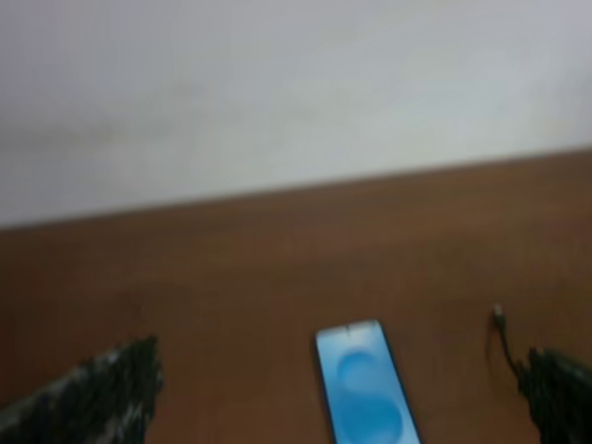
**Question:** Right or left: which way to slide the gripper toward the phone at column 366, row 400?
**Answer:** It's right for the phone at column 366, row 400.

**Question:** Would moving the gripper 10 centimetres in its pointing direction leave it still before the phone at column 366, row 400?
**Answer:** yep

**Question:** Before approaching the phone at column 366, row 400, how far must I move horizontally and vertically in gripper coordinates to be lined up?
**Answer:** Move 1.7 centimetres to the right and 25.1 centimetres down.

